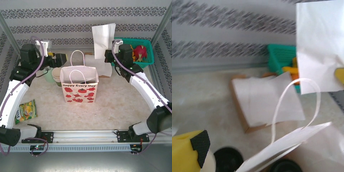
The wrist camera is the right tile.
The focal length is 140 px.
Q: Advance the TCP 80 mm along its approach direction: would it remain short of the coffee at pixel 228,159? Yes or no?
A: Yes.
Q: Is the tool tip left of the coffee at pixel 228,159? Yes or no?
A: No.
